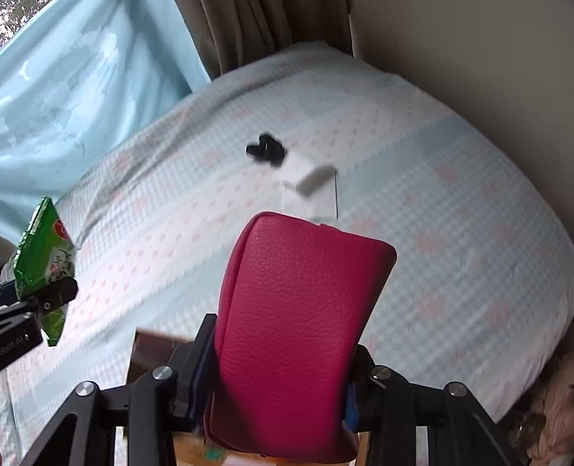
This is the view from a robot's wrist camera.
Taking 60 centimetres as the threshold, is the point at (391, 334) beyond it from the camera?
no
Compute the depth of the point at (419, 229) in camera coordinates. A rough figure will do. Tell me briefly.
Seen from the camera, the point at (419, 229) lies at a depth of 41 centimetres.
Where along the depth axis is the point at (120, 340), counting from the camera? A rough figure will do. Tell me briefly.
Seen from the camera, the point at (120, 340) lies at a depth of 41 centimetres.
